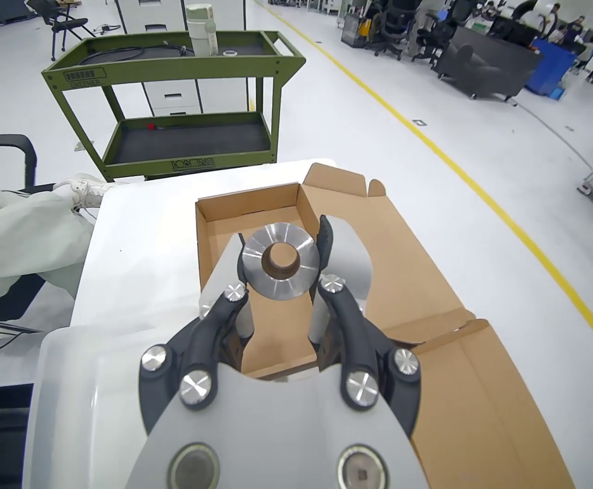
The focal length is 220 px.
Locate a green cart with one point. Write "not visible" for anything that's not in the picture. (185, 91)
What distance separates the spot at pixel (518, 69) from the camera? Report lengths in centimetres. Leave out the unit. 254
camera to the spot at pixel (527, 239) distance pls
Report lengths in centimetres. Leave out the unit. 134
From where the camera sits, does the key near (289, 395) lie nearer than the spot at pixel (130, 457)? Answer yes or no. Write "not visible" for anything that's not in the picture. not visible
